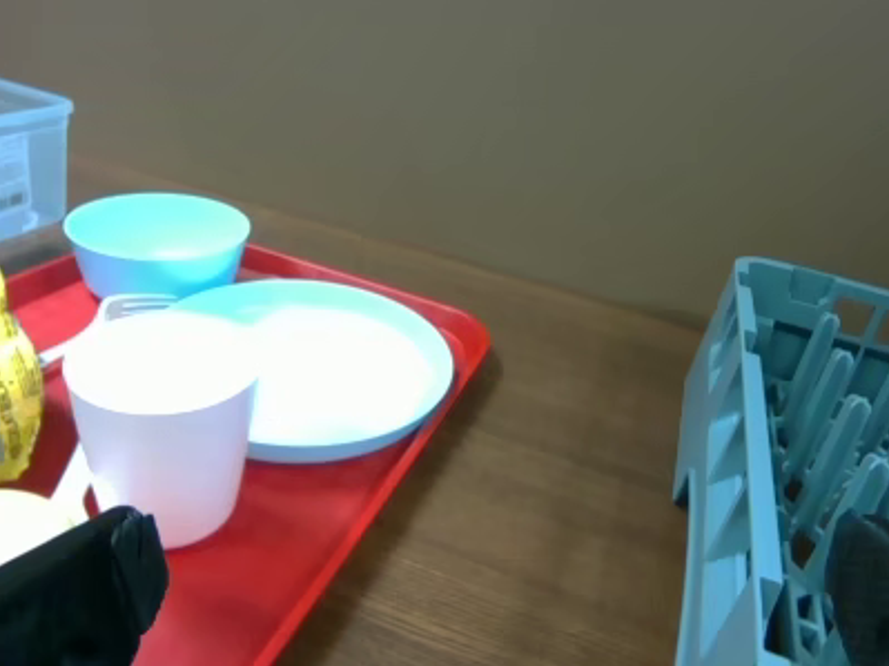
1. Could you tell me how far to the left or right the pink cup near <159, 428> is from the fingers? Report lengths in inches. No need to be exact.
5 inches left
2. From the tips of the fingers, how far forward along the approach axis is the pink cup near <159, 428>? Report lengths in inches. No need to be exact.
Roughly 6 inches
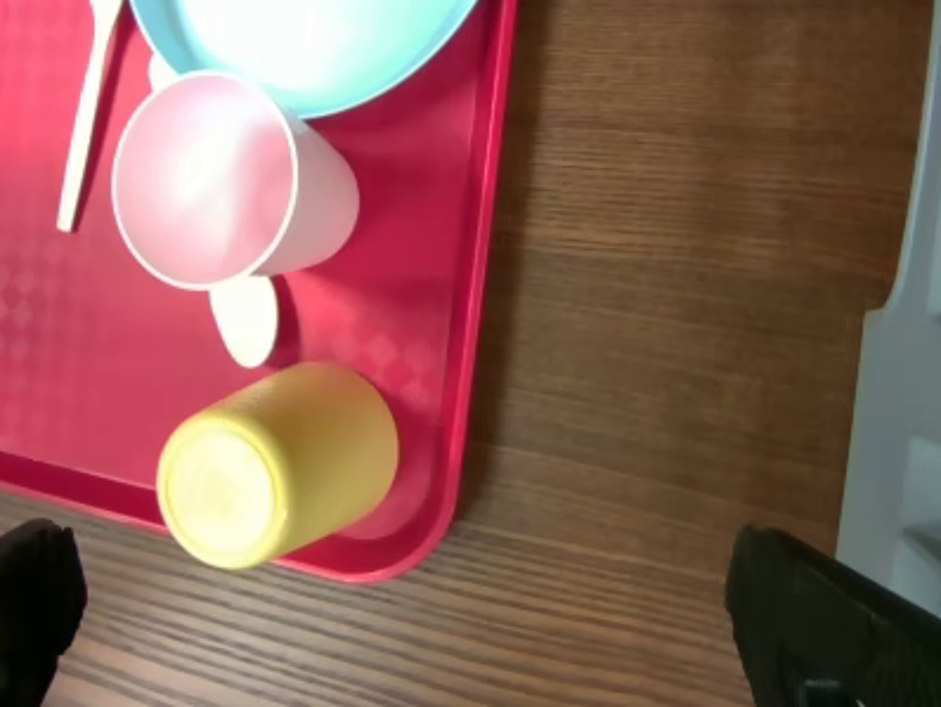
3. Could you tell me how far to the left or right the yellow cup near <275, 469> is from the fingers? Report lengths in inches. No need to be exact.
2 inches left
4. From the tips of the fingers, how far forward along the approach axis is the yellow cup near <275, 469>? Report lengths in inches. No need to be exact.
Roughly 5 inches
